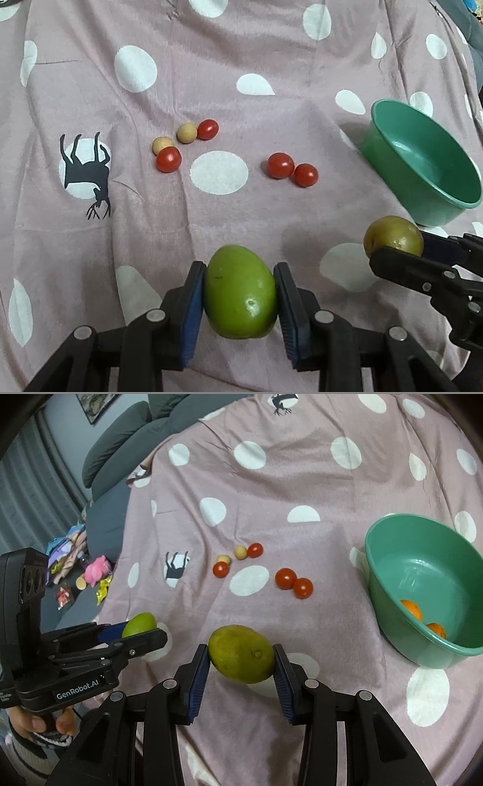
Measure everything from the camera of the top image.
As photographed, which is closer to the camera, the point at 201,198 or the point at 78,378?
the point at 78,378

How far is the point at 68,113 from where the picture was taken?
231 millimetres

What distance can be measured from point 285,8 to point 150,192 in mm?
356

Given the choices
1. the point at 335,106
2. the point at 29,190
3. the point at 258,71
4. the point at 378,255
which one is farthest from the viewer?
the point at 335,106

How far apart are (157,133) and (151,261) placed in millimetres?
177

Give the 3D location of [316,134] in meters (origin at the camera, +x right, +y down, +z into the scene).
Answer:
(0.103, -0.086, 0.327)

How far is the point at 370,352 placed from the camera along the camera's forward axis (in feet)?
0.193

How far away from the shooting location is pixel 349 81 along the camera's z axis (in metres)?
0.451

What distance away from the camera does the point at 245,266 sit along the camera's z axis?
3.95 inches

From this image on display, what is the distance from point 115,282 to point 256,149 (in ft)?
0.759

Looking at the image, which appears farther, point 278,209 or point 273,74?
point 273,74

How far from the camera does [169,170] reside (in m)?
0.275

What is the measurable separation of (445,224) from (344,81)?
0.344m

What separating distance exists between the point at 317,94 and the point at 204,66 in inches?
8.69

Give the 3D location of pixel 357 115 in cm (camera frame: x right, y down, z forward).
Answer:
(22.3, -15.8, 42.7)

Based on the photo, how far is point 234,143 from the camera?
12.85 inches

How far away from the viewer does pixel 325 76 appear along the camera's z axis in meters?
0.431

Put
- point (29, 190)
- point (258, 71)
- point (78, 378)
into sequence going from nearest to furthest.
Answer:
point (78, 378) → point (29, 190) → point (258, 71)

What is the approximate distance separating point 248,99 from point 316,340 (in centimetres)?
33.6

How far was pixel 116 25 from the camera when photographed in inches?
9.93

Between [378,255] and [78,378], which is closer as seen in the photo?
[78,378]

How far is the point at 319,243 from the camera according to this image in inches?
9.35

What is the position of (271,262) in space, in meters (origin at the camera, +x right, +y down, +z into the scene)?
(0.028, 0.061, 0.221)
